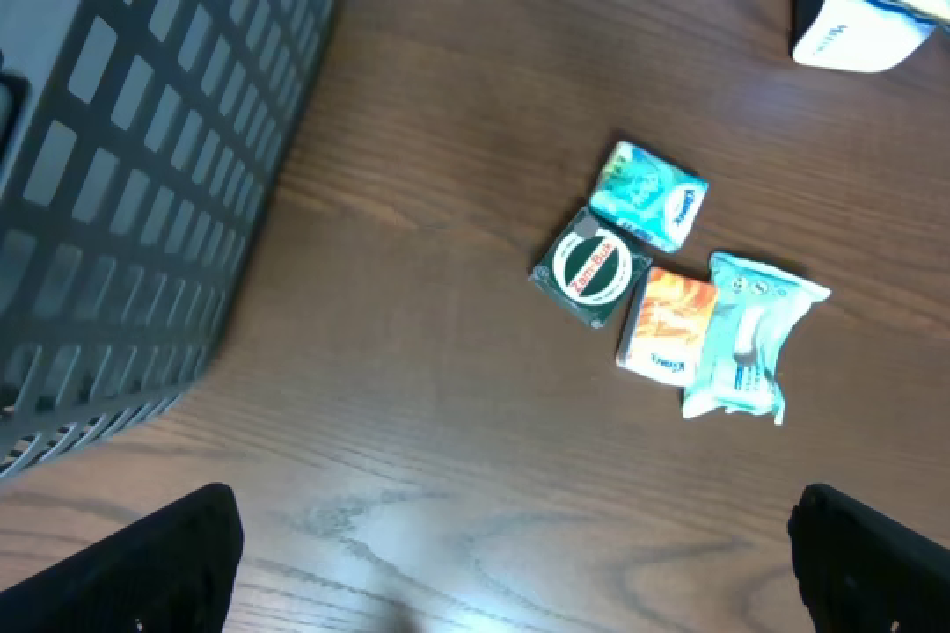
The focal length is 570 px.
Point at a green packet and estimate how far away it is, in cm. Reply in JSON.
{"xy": [590, 269], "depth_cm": 40.2}
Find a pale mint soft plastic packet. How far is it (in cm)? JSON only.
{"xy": [766, 298], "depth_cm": 39.9}
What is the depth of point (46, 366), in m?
0.202
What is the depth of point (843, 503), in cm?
8.3
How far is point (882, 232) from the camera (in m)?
0.449
